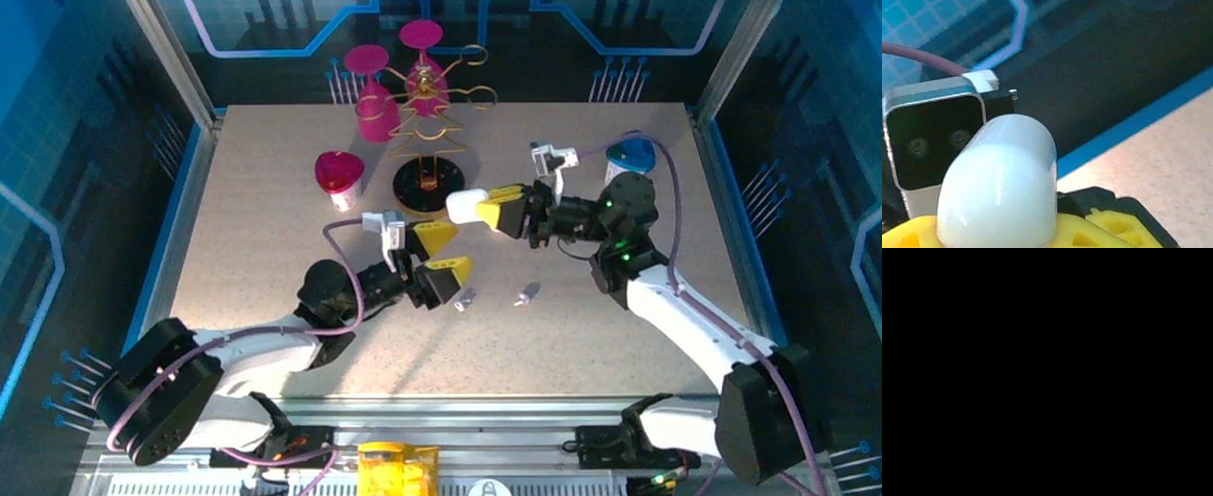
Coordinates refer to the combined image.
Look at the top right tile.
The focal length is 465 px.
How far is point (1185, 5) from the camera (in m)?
0.747
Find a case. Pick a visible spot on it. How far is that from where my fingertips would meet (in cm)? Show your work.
Where the fingertips would meet: at (999, 245), depth ≈ 9.3 cm
Case: at (997, 193), depth ≈ 7.5 cm
Ahead = object depth − fingertip depth = 7.5 − 9.3 = -1.8 cm
Right of the fingertips ≈ -0.1 cm
Down from the fingertips ≈ -1.5 cm
Distance = √(ahead² + right² + down²) = √((-1.8)² + (-0.1)² + (-1.5)²) = 2.3 cm
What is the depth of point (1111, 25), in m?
0.753
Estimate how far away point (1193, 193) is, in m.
0.551
